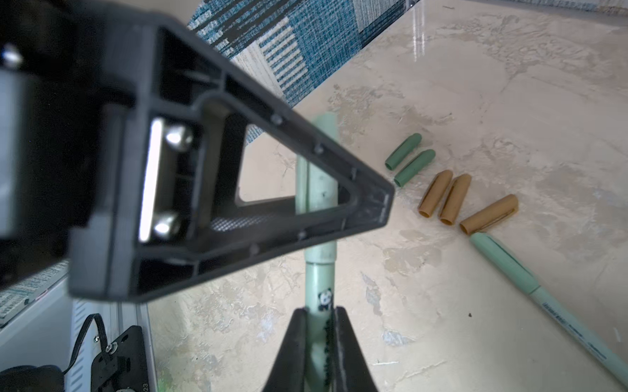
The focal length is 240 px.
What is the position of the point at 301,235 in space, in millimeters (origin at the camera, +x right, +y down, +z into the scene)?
(-4, 12, 79)

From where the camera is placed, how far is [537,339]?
0.190m

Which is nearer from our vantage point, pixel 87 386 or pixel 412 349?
pixel 412 349

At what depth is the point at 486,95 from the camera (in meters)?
0.309

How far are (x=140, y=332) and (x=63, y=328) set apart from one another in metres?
0.173

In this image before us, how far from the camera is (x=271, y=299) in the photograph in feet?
0.942

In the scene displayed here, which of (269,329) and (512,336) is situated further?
(269,329)

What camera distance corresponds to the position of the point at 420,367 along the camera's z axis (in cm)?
20.8

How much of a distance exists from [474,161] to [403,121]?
0.350 feet

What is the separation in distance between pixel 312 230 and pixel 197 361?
0.971 ft

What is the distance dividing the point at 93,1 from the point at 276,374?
0.303 ft

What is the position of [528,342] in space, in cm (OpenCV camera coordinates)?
(17.2, 10.9, 19.1)

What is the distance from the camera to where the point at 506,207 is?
231mm

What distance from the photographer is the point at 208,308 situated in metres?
0.312

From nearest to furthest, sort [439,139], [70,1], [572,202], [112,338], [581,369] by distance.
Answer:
1. [70,1]
2. [581,369]
3. [572,202]
4. [439,139]
5. [112,338]

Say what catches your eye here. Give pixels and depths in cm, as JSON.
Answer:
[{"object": "pale mint pen", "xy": [320, 288], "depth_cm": 8.7}]

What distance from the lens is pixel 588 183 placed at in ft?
0.735

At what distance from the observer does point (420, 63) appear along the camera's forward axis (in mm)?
382
